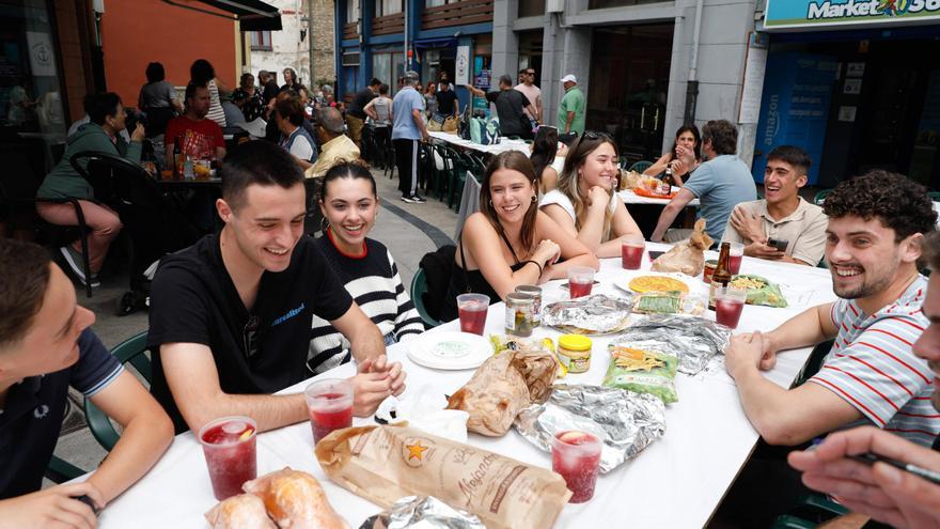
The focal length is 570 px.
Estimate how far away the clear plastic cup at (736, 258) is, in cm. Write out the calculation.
Edge pixels: (737, 242), (735, 275)
Actual size ~ 17.5 cm
Size in the image = sqrt((737 - 735)**2 + (275 - 242)**2) = 33 px
Depth = focal length * actual size / size in the image = 570 * 17.5 / 33 = 302.3 cm
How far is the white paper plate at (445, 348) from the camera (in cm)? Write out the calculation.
Edge pixels: (407, 351), (494, 352)
Actual size ~ 30.4 cm
Size in the image = sqrt((494 - 407)**2 + (352 - 351)**2) = 87 px
Depth = focal length * actual size / size in the image = 570 * 30.4 / 87 = 199.2 cm
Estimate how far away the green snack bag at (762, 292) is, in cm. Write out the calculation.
Edge pixels: (730, 285), (782, 291)
Actual size ~ 24.9 cm
Size in the image = sqrt((782 - 730)**2 + (291 - 285)**2) = 52 px
Depth = focal length * actual size / size in the image = 570 * 24.9 / 52 = 272.9 cm
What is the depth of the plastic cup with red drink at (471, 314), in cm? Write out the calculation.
Edge pixels: (473, 293), (473, 334)
Actual size ~ 15.6 cm
Size in the image = 334 - 293 = 41 px
Depth = focal length * actual size / size in the image = 570 * 15.6 / 41 = 216.9 cm
